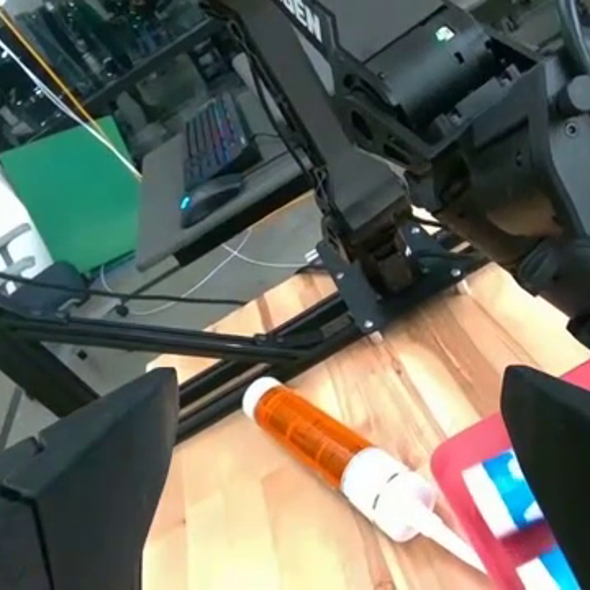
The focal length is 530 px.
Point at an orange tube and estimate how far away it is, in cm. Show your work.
Pixel: (317, 440)
Endpoints: (290, 453), (323, 412)
Apparent span = sqrt((323 - 290)^2 + (453 - 412)^2) = 53 px
True span: about 4.9 cm
Depth = focal length * true span / apparent span = 530 * 4.9 / 53 = 49.0 cm
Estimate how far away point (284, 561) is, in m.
0.438
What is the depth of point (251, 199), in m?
0.913
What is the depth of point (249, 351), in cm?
58.8
